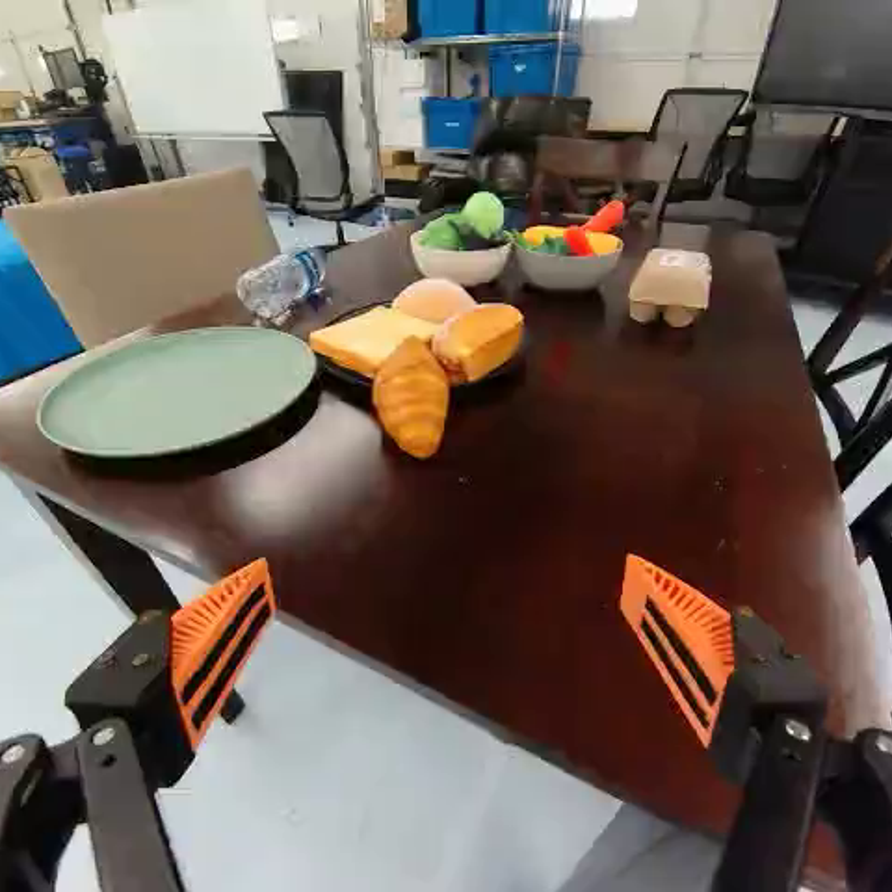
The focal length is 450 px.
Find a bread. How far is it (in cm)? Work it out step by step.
Pixel: (370, 337)
Opposite edges: (328, 359), (428, 320)
Apparent span = √((428 - 328)² + (359 - 320)²) = 107 px
Actual span ≈ 12.4 cm
Depth = focal length × actual span / apparent span = 450 × 12.4 / 107 = 52.1 cm
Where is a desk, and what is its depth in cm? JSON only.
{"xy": [655, 500], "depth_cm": 33.5}
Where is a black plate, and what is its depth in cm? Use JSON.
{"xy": [350, 376], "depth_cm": 45.7}
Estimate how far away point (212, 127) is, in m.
3.78
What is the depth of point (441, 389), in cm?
38.3
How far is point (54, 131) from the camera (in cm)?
445.5
